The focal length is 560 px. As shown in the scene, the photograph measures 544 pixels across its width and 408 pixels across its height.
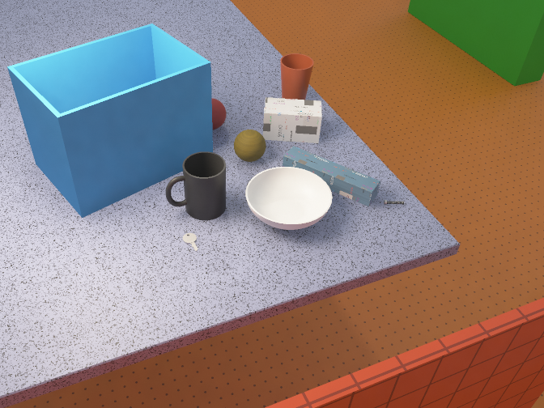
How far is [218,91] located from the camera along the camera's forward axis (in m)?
1.369

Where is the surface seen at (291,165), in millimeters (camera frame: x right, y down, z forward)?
(38, -78, 1134)

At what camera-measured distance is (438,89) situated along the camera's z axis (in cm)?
263.8

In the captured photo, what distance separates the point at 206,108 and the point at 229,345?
74.4 cm

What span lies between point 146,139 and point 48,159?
185 mm

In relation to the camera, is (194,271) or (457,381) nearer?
(457,381)

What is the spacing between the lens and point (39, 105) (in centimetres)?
92.5

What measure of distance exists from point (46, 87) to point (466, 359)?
855 mm

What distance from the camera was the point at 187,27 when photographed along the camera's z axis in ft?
5.296

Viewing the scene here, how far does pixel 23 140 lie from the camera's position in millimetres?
1183

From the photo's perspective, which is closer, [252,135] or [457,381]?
[457,381]

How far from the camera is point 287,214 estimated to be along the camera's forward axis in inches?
41.39

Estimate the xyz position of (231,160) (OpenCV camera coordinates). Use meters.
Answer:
(-0.084, -0.091, 1.170)

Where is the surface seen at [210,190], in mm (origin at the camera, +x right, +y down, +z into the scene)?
(-108, -24, 988)

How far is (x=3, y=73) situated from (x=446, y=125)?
175.4 cm

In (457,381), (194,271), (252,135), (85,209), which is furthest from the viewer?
(252,135)

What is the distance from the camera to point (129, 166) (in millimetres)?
1031

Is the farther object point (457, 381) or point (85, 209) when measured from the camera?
point (85, 209)

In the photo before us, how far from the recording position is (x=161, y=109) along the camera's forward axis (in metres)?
1.008

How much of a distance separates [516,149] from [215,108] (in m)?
1.578

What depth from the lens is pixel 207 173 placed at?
1.053 metres

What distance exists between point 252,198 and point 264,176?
0.186 feet

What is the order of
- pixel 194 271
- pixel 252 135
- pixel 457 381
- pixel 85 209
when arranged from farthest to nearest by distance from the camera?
1. pixel 252 135
2. pixel 85 209
3. pixel 194 271
4. pixel 457 381
